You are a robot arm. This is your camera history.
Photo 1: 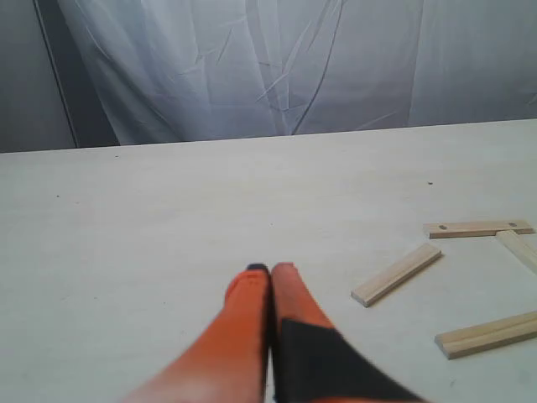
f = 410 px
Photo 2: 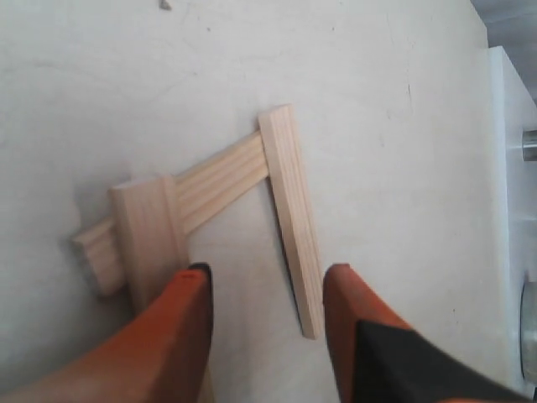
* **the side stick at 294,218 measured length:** 0.108 m.
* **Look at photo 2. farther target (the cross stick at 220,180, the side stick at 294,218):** The side stick.
